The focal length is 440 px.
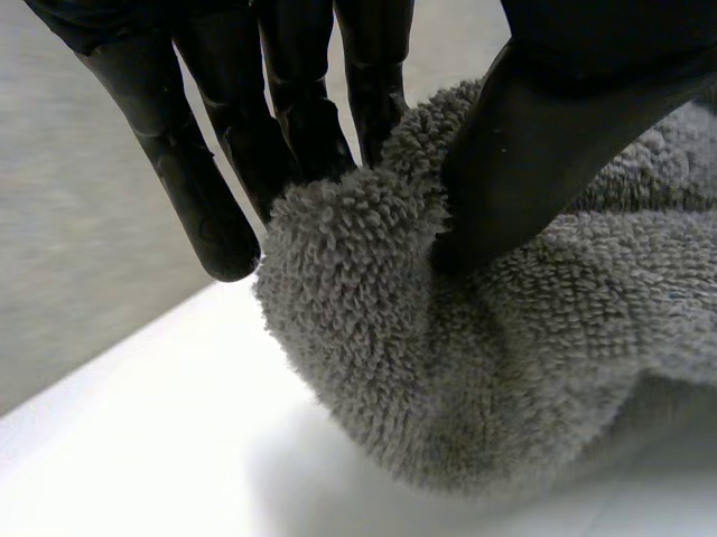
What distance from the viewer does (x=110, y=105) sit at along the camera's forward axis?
20.28 inches

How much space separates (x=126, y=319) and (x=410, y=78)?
22.53 inches

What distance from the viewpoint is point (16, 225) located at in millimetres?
483

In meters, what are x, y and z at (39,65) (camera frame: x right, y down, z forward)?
(-0.349, -0.226, 0.476)

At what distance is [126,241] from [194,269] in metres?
0.090

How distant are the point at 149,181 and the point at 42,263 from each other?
15.2cm

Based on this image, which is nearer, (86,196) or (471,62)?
(86,196)

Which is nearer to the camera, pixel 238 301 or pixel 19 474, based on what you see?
pixel 19 474

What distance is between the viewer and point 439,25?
75.5 centimetres

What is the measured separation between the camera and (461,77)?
796mm

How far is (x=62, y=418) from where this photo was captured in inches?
16.39

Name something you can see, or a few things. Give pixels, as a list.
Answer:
- towel (469, 370)

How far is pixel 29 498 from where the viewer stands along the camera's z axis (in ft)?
1.019

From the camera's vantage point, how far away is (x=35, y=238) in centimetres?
49.3

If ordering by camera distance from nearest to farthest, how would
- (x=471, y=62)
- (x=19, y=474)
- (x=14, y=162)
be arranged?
1. (x=19, y=474)
2. (x=14, y=162)
3. (x=471, y=62)

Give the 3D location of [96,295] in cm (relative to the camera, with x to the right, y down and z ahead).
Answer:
(-32.0, 2.9, 53.3)

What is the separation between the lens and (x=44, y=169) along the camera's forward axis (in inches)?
19.27

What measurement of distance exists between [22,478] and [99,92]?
1.342 feet
